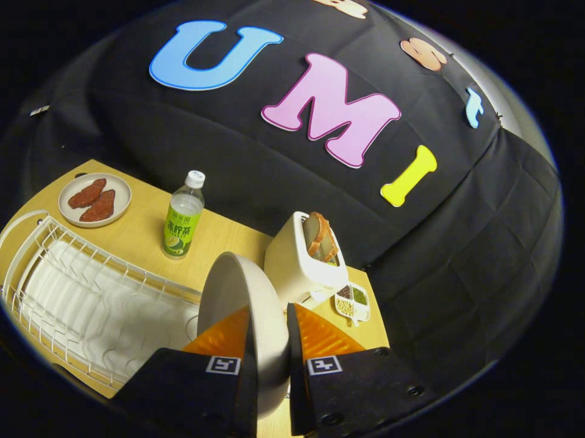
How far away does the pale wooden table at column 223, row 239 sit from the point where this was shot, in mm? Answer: Relative to the camera, the pale wooden table at column 223, row 239 sits at a depth of 466 mm.
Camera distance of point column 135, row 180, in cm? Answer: From the viewpoint of this photo, point column 135, row 180 is 43 cm away.
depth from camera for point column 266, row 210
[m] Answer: Looking through the camera, point column 266, row 210 is about 0.62 m away.
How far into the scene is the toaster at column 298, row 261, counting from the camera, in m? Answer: The toaster at column 298, row 261 is at a depth of 0.33 m.
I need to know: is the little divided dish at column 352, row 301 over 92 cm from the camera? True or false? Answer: False.
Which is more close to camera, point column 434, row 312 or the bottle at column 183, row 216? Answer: Of the bottle at column 183, row 216 and point column 434, row 312, the one nearer the lens is the bottle at column 183, row 216.
